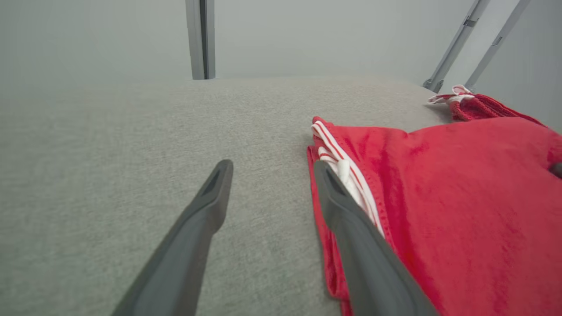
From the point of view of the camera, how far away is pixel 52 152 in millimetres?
164

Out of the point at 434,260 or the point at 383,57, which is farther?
the point at 383,57

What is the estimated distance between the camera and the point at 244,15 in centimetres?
55.8

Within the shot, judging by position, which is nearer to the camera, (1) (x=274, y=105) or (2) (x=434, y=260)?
(2) (x=434, y=260)

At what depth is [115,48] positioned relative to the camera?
1.559 feet

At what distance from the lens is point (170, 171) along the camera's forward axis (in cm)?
16.3

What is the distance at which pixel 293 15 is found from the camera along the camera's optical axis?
0.606 m

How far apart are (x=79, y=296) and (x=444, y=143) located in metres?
0.281

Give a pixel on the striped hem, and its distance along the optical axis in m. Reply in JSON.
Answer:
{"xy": [338, 151], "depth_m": 0.177}

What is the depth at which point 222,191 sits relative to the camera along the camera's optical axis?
0.084 metres

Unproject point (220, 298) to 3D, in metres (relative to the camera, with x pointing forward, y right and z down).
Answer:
(0.108, -0.032, 0.076)

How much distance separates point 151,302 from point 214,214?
0.031 metres

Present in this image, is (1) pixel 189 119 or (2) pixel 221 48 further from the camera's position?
(2) pixel 221 48

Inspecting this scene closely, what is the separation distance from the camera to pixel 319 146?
18.8 centimetres

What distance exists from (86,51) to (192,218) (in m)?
0.607

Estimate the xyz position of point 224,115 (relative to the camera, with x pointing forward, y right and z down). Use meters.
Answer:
(0.235, -0.063, -0.038)

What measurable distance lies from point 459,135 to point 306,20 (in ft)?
1.872

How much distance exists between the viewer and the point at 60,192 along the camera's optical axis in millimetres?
137
